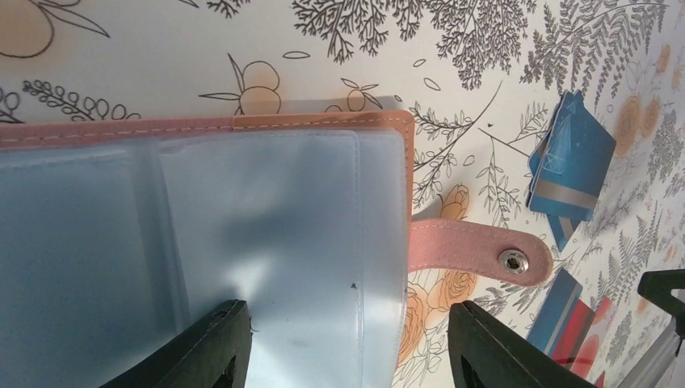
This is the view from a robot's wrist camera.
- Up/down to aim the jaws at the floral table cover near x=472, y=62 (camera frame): Up
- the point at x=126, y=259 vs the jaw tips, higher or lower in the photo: Higher
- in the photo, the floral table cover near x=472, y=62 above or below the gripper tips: Above
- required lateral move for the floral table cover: Right
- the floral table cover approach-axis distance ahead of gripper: 6.7 cm
